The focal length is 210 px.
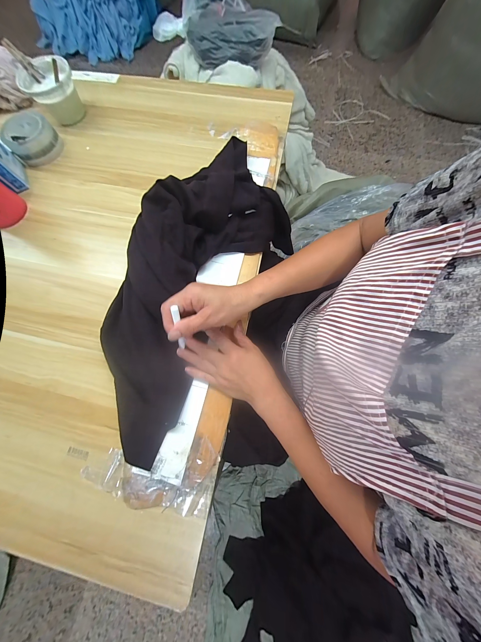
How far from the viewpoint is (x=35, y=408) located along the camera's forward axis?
0.352m

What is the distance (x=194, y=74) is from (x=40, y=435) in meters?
1.122

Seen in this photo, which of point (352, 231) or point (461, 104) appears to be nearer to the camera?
point (352, 231)

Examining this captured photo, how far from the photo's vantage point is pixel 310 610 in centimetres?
73.0

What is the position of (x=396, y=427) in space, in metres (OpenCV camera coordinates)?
(0.125, 0.085, 0.170)

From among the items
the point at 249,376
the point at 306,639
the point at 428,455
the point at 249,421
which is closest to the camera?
the point at 428,455

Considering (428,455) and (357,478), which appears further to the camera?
(357,478)

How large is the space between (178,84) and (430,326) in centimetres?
74.7

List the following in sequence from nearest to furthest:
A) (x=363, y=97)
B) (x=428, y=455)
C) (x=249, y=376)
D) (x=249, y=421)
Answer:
(x=428, y=455) < (x=249, y=376) < (x=249, y=421) < (x=363, y=97)

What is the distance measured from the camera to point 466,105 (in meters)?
1.221

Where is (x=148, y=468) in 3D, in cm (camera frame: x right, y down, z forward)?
(-13.6, 21.6, 31.3)

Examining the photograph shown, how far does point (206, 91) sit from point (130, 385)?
26.96 inches

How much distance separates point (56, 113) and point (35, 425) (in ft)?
2.197

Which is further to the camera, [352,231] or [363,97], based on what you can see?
[363,97]

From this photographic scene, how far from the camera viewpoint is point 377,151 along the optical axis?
4.317ft

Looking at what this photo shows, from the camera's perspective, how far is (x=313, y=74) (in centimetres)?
146.6

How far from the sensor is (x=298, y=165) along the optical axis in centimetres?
100.8

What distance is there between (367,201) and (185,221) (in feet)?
2.789

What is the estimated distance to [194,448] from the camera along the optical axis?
32.5 centimetres

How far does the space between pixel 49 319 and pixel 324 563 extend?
108.9 centimetres

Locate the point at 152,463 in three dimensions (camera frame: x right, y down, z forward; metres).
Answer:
(-0.130, 0.211, 0.316)

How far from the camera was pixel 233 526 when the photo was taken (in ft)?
2.822

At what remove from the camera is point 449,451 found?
14.0 centimetres
